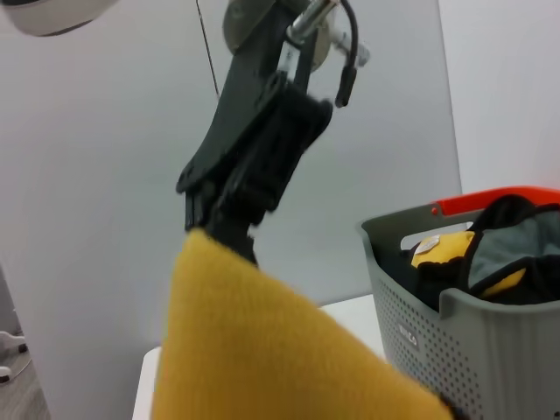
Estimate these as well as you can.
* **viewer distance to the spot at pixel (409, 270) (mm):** 581
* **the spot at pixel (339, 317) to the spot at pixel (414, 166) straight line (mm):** 294
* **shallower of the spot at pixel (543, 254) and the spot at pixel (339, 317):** spot at pixel (543, 254)
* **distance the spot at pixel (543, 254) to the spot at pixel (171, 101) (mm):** 570
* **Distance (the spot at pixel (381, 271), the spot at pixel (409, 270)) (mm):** 35
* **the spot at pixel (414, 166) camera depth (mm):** 933
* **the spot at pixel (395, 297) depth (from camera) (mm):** 575
